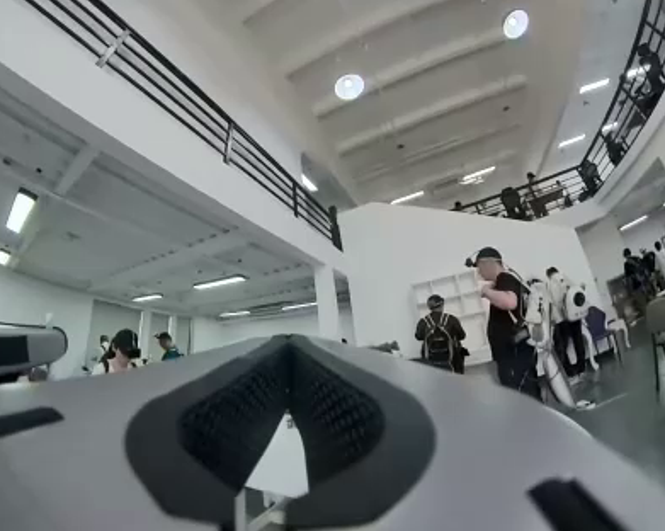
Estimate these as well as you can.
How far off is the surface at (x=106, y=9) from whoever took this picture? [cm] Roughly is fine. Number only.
101
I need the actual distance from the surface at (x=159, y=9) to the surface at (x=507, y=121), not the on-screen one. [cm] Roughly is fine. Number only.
938
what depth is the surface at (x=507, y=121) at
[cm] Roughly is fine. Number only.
673
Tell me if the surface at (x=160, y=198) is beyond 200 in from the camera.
No
